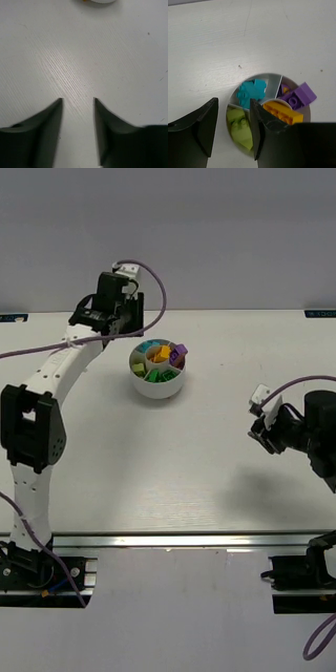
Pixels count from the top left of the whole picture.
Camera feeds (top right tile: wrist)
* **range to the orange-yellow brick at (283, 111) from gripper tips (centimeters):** 8.0
